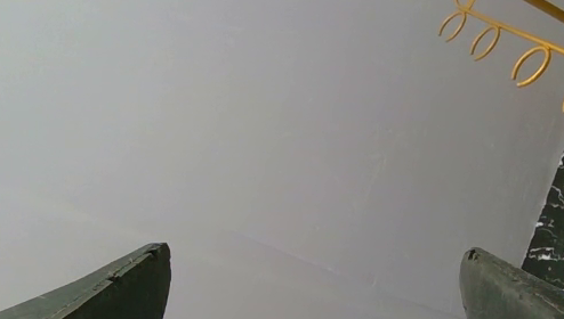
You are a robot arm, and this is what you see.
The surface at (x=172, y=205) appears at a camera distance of 607 mm.
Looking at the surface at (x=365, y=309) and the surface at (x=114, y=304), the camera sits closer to the surface at (x=114, y=304).
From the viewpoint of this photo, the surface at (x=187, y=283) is 611 mm away.
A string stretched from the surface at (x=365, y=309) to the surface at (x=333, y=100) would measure 288 mm.
